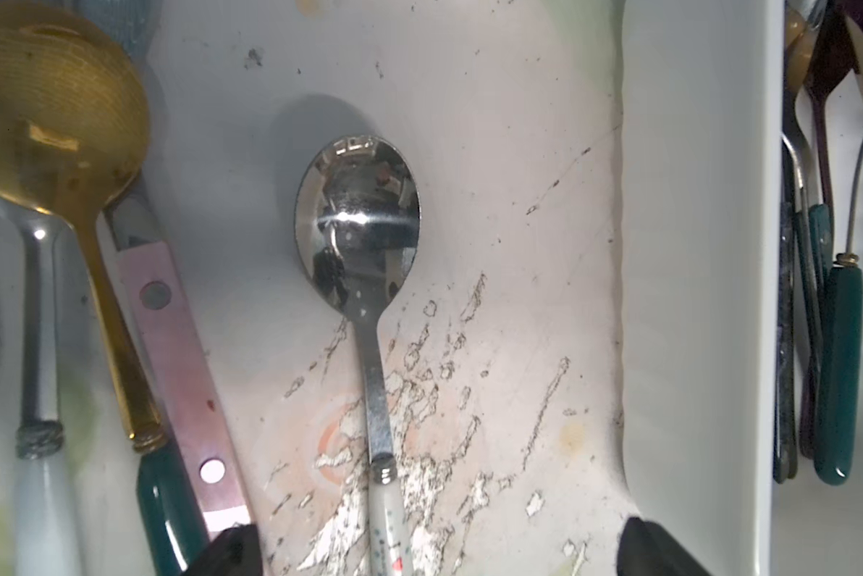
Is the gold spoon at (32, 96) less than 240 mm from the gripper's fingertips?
yes
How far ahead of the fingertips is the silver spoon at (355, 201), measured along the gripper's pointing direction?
roughly 5.5 cm
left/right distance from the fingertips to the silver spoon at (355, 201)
left: 2.3 cm
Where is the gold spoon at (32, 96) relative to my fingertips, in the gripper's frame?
left: 8.7 cm, then up: 6.8 cm, then forward: 4.3 cm
